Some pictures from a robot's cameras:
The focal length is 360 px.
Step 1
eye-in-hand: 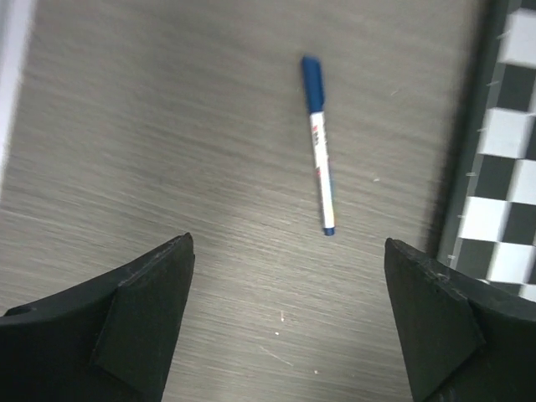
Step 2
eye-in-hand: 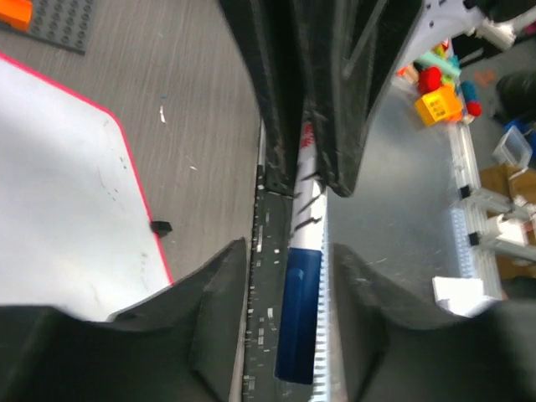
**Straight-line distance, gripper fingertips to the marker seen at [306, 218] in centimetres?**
4.2 cm.

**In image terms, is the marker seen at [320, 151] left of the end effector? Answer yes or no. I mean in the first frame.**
No.

